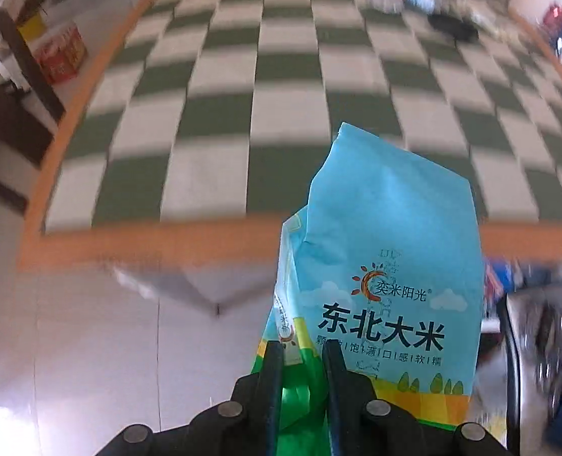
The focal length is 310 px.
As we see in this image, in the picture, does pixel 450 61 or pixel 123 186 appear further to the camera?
pixel 450 61

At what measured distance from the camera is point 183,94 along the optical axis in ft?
1.073

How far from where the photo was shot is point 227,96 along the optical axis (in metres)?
0.320

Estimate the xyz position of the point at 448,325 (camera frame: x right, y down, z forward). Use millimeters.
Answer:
(71, 40, 113)

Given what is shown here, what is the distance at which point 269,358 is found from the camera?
96 millimetres

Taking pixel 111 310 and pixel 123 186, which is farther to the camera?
pixel 111 310

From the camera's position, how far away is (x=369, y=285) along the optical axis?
0.120m

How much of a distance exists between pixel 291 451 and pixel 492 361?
112.5 centimetres

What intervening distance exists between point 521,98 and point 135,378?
1.232 meters

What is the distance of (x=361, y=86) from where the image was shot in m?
0.326

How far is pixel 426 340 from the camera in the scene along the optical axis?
10.9 centimetres

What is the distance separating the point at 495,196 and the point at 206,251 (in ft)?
0.944

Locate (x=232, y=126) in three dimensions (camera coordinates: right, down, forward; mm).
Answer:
(-50, -103, 300)

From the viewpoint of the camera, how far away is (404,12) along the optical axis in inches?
16.90

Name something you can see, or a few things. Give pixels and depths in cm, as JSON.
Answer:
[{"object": "light blue rice bag", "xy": [390, 279], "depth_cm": 12.0}, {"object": "checkered table", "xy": [299, 77], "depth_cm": 33.2}, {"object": "black lid", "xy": [453, 27], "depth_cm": 39.8}]

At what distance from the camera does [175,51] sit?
0.373 meters

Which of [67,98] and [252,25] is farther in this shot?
[67,98]

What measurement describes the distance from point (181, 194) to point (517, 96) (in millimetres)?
492
